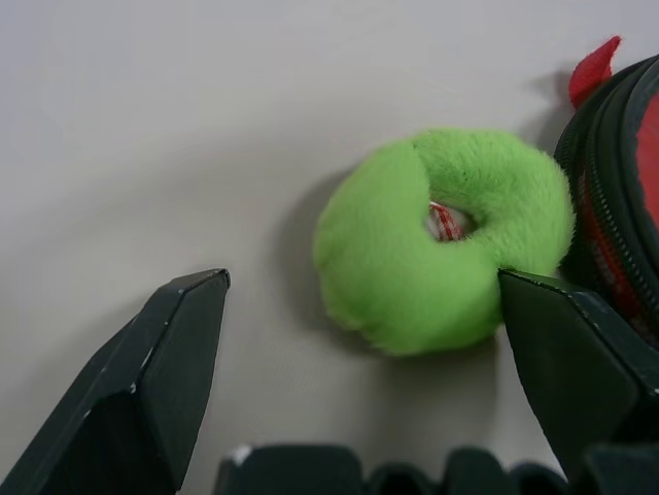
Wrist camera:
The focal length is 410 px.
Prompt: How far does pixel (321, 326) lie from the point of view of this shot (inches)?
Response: approximately 4 inches

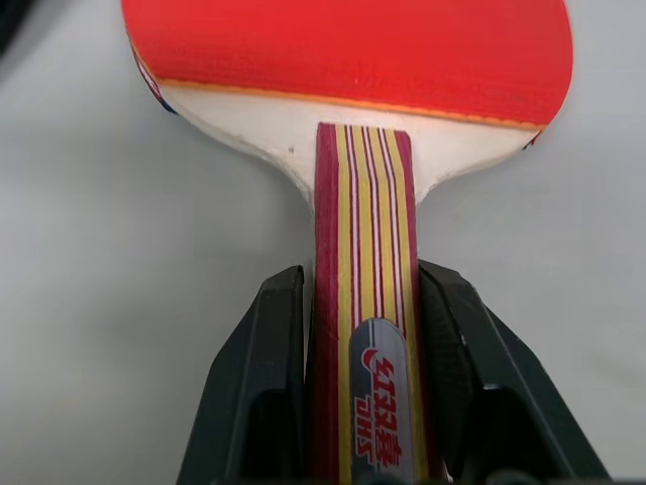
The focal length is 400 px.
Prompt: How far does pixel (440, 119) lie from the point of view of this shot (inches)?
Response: approximately 4 inches

